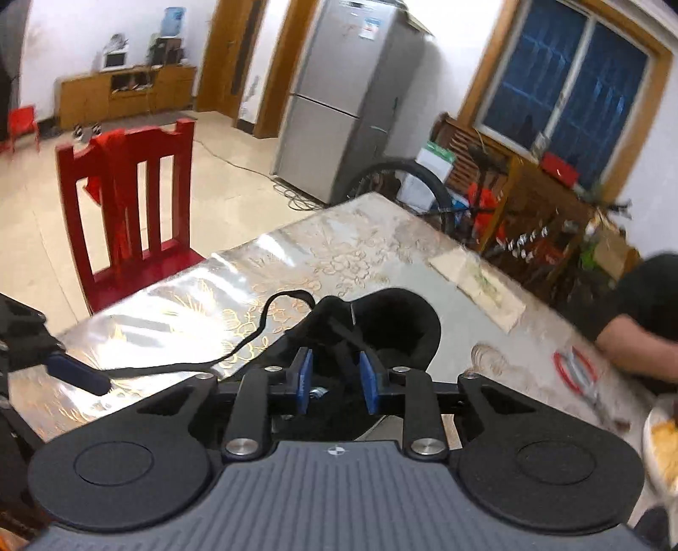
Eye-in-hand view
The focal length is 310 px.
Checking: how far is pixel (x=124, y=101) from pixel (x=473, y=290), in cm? 358.8 cm
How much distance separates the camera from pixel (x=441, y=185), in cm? 140.3 cm
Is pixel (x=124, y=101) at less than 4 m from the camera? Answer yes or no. yes
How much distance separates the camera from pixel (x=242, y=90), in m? 2.792 m
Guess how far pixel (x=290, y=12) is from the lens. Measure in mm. 2101 mm
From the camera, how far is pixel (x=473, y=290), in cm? 49.2 cm
